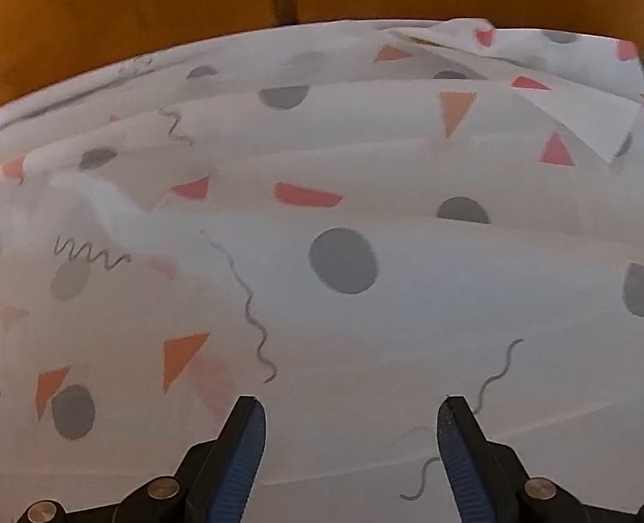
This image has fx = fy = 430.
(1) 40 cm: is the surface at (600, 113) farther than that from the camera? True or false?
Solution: False.
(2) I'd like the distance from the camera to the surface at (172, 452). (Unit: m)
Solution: 0.174 m.
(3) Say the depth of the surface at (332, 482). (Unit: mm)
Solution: 161 mm.
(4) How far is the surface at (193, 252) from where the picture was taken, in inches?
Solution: 8.7 in.
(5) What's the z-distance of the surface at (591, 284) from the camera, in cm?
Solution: 15.0 cm.
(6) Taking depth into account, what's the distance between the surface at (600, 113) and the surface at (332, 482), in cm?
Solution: 27.4 cm.
